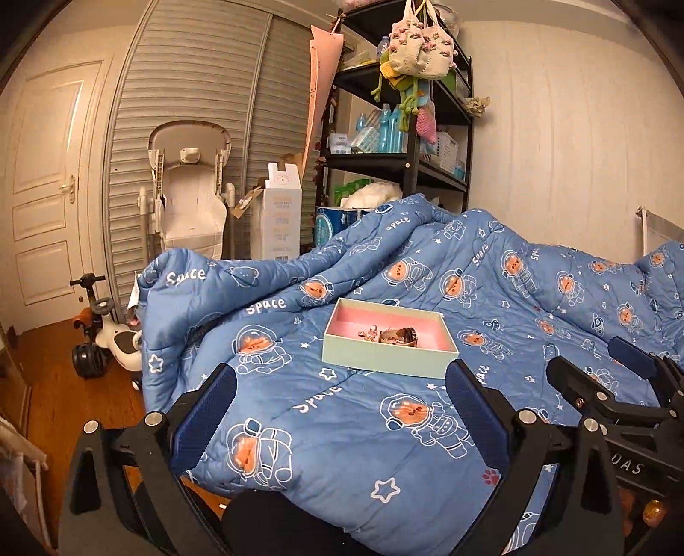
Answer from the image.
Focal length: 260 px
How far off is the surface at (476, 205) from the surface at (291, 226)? The actual distance between the surface at (291, 226) and the surface at (476, 205) is close to 1227 millimeters.
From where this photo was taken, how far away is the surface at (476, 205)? The picture puts the surface at (476, 205) at a depth of 1417 millimeters.
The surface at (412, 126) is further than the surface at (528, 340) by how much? The extra depth of the surface at (412, 126) over the surface at (528, 340) is 322 millimeters.
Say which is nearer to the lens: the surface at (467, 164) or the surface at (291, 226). In the depth comparison of the surface at (467, 164) and the surface at (291, 226), the closer one is the surface at (291, 226).
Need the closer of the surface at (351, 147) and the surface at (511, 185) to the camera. Weighing the surface at (351, 147) against the surface at (511, 185) for camera distance, the nearer is the surface at (351, 147).
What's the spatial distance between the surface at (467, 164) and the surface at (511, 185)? The direct distance between the surface at (467, 164) and the surface at (511, 185) works out to 302 millimeters.
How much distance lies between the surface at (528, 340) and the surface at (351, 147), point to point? The segment joining the surface at (528, 340) and the surface at (351, 147) has a length of 1022 millimeters.
